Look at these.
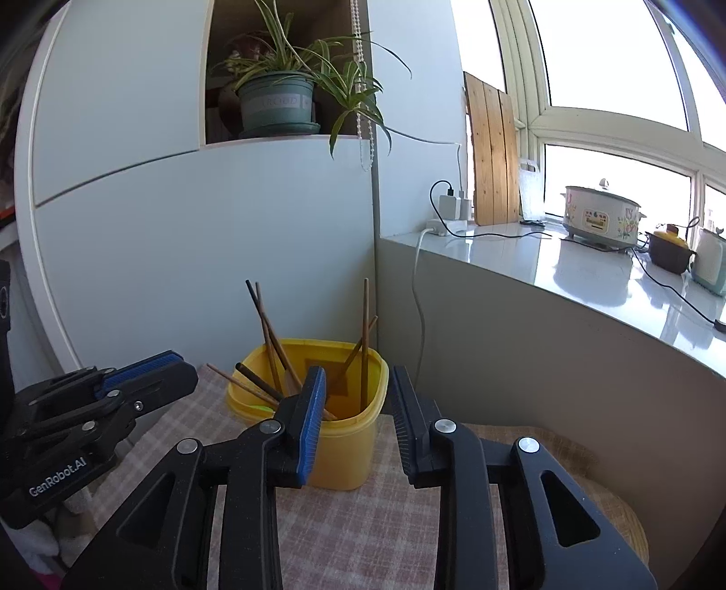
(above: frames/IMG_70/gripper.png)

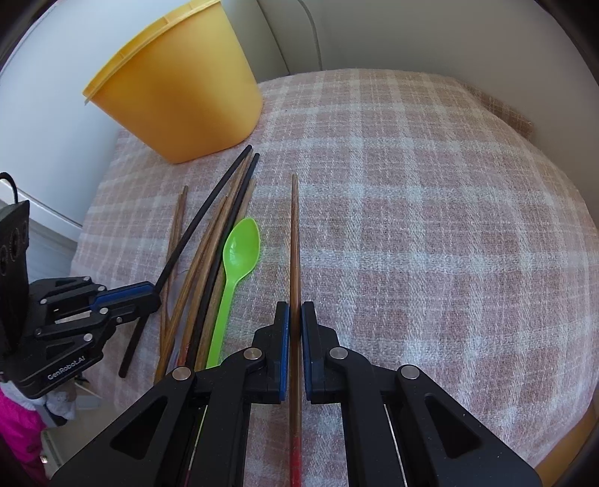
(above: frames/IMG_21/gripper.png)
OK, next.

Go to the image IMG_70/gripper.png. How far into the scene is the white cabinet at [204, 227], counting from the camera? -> 369 mm.
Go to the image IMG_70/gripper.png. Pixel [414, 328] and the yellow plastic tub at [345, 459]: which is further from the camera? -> Pixel [414, 328].
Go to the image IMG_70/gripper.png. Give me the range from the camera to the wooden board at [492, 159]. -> 648 mm.
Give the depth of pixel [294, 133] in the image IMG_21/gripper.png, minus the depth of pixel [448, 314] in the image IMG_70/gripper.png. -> -257 mm.
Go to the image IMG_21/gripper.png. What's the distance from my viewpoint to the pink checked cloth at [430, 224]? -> 124 mm.
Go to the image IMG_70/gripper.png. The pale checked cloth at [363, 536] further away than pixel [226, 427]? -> No.
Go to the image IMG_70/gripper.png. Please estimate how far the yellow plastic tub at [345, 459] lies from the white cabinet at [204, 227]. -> 367 mm.
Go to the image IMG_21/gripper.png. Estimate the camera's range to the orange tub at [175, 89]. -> 123 mm.
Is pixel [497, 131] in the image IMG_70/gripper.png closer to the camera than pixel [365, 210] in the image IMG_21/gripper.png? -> No.
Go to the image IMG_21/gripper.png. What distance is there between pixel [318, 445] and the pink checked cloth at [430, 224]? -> 150 mm.
